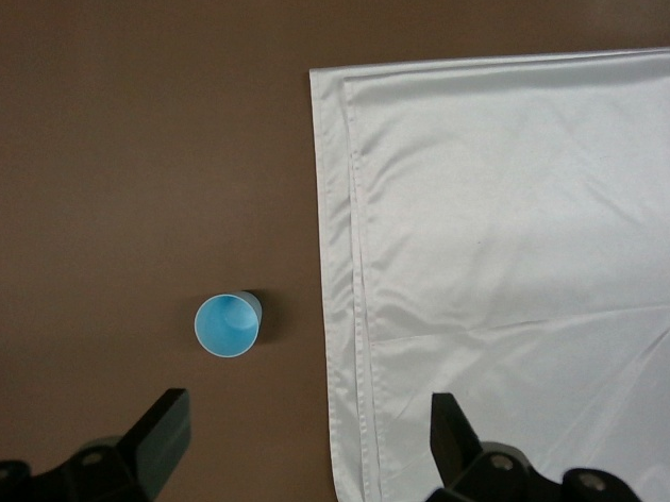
<question>Please verify whether the lens is less than 800 mm from the spot at (282, 78). Answer yes or no.</question>
<answer>yes</answer>
<question>Give me the depth of the spot at (471, 28).</question>
<answer>roughly 545 mm</answer>
<question>Less than 50 mm between the lens and the spot at (115, 448)? Answer yes or no.</question>
<answer>no</answer>
<question>Say the depth of the spot at (554, 278).</question>
<answer>roughly 566 mm</answer>
<question>How much distance separates the camera from the spot at (39, 77)?</question>
<answer>roughly 551 mm</answer>
<question>Is the camera more than 300 mm away from the spot at (310, 167)? Answer yes or no.</question>
<answer>yes</answer>
